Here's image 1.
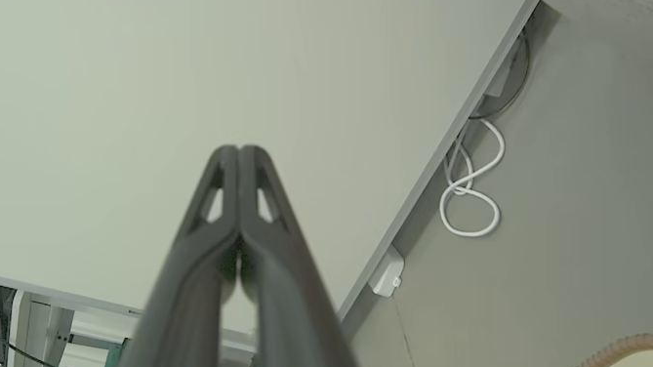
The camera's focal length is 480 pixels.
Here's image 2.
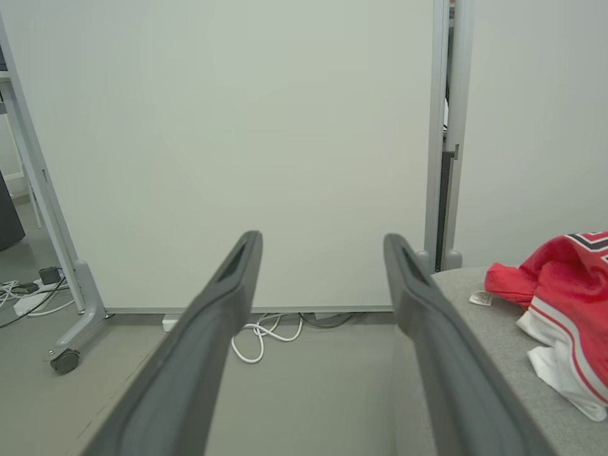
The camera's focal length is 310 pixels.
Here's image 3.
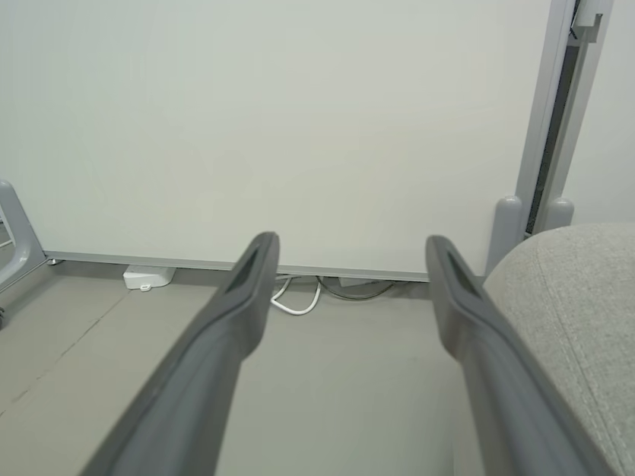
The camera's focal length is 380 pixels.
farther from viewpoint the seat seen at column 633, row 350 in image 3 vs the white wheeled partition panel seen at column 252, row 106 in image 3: The white wheeled partition panel
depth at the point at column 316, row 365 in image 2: 782 millimeters
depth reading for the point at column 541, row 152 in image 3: 534 millimeters
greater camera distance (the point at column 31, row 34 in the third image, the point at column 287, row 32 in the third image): The point at column 31, row 34 in the third image
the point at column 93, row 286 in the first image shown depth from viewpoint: 965 millimeters
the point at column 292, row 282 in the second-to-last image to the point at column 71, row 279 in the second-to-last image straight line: 799 millimeters
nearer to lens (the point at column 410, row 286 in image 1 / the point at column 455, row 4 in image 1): The point at column 455, row 4 in image 1
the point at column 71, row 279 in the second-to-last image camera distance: 1092 millimeters
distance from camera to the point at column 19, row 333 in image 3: 755 millimeters
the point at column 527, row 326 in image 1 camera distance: 734 millimeters
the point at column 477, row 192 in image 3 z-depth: 586 millimeters
